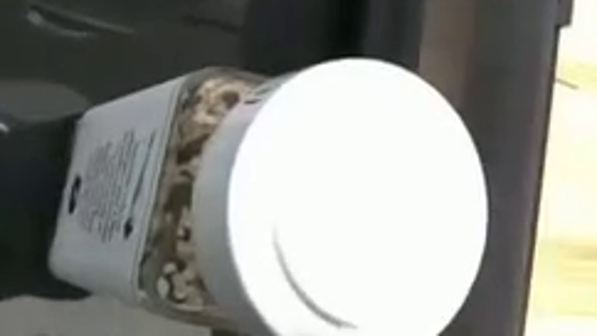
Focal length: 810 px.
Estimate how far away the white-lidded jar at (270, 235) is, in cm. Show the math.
True span ~ 4.0 cm
Endpoints: (249, 333), (306, 70)
Span in pixels = sqrt((306 - 249)**2 + (333 - 70)**2) = 269 px
Distance = focal length * true span / span in pixels = 810 * 4.0 / 269 = 12.0 cm
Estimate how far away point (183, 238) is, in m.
0.130
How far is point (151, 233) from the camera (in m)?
0.134
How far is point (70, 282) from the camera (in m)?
0.197
